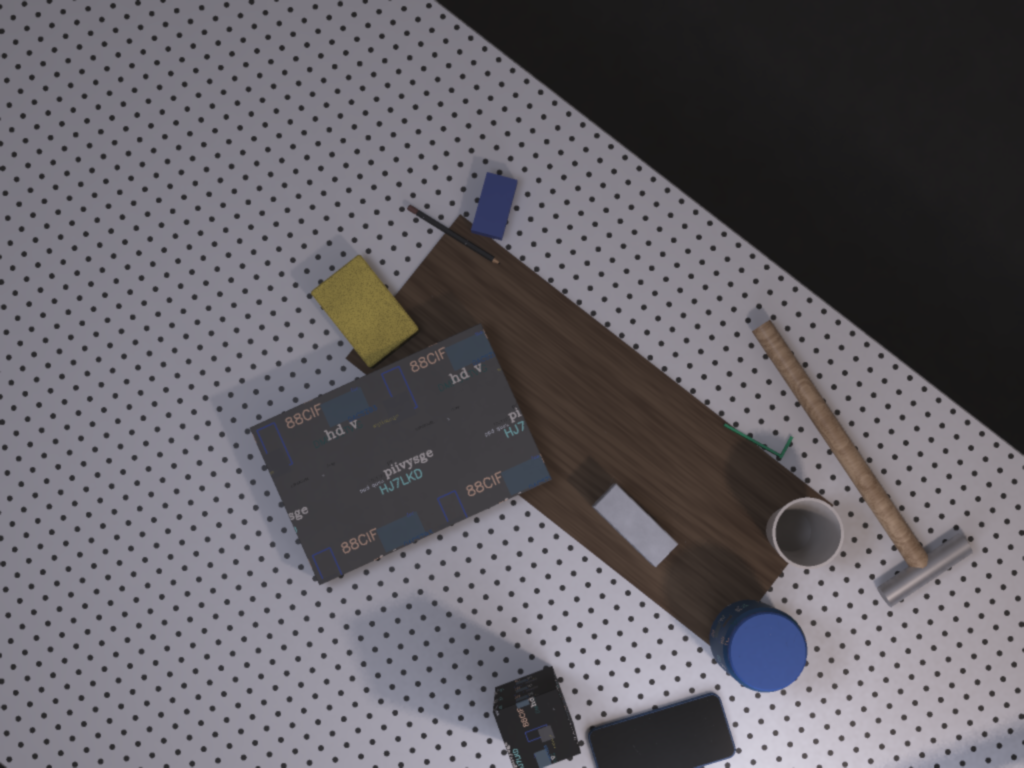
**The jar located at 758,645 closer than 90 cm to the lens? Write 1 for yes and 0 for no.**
0

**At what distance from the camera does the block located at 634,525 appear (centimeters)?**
about 174 cm

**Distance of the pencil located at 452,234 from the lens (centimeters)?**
about 181 cm

